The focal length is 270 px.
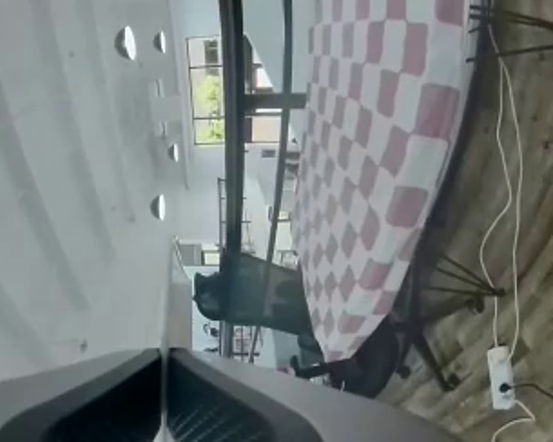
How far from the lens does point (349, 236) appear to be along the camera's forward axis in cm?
76.4

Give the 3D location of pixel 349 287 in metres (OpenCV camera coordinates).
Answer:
(0.196, 0.172, 0.758)

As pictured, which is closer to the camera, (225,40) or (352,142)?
(352,142)

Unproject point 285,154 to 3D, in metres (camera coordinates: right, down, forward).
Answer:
(0.047, -0.290, 1.239)

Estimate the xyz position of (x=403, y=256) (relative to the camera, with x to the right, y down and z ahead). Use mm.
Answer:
(288, 77, 644)

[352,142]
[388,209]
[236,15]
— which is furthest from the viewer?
[236,15]

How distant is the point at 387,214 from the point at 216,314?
3.777ft

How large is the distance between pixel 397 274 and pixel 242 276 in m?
0.843

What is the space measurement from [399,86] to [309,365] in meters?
1.322

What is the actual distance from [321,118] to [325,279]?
51.4 centimetres

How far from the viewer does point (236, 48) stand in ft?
3.018

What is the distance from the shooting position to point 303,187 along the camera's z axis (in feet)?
3.721

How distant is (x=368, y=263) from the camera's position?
663 mm

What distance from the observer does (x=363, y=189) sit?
68.7 cm

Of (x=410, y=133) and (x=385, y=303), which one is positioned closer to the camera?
(x=410, y=133)

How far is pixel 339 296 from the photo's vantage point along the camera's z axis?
80.7 centimetres

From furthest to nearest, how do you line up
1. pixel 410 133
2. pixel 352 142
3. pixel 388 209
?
pixel 352 142, pixel 388 209, pixel 410 133

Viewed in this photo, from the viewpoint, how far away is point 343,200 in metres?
0.798

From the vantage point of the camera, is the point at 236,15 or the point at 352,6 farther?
the point at 236,15

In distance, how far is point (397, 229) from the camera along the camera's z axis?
59.3 centimetres

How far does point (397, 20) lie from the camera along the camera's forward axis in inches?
18.31

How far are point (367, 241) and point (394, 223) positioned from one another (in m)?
0.098

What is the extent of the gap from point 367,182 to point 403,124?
0.581ft
